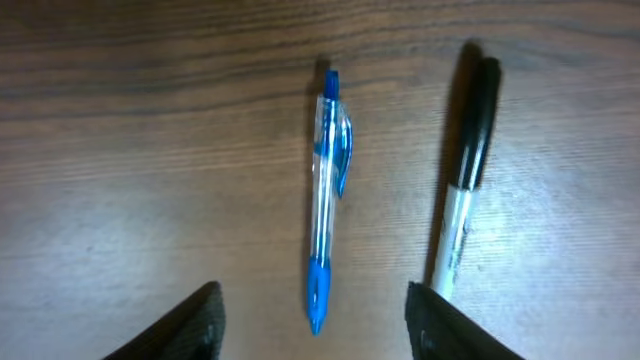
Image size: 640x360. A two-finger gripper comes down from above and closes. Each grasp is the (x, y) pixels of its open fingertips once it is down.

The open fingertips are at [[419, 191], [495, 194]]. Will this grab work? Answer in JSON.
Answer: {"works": true}

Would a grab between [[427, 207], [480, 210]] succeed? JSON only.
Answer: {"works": true}

